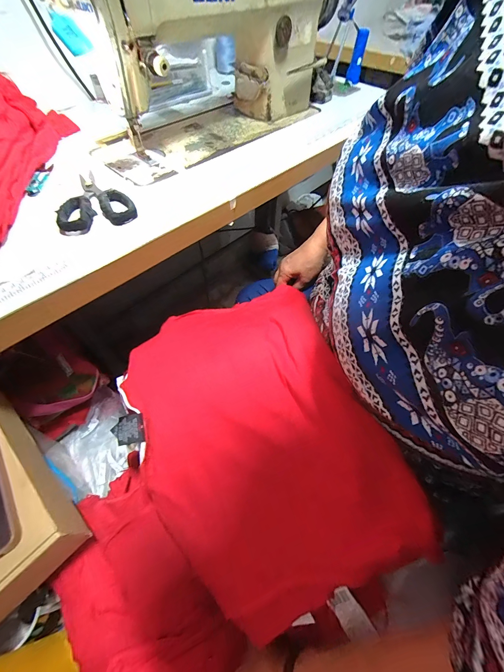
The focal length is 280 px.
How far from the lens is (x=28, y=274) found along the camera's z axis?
1.048 feet

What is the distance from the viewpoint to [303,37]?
1.705 feet

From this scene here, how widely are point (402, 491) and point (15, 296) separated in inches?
17.74

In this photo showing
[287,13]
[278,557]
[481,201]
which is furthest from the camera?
[287,13]

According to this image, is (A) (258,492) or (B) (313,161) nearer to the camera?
(A) (258,492)

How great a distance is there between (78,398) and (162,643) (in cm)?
37.7

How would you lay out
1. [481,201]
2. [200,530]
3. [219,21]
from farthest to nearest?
[219,21] → [200,530] → [481,201]

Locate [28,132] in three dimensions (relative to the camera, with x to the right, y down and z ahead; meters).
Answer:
(-0.367, -0.334, 0.457)

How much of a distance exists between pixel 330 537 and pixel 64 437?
53.7 centimetres

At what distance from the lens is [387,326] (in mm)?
180

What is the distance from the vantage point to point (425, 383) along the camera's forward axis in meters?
0.164

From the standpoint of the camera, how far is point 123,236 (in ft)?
1.587

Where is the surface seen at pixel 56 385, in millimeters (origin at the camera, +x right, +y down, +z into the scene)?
(-349, 88, 498)

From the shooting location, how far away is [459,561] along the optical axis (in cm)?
32.7

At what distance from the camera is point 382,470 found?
28.6cm

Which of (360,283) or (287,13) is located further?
(287,13)

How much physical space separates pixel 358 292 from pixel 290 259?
0.323m

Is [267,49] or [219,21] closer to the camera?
[219,21]

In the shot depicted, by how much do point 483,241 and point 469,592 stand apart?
23.5 centimetres

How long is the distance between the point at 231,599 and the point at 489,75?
0.490 meters

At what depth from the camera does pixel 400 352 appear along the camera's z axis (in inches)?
7.06

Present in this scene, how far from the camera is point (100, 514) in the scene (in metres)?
0.373

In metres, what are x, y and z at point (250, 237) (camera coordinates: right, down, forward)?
(-0.005, -0.392, 1.115)
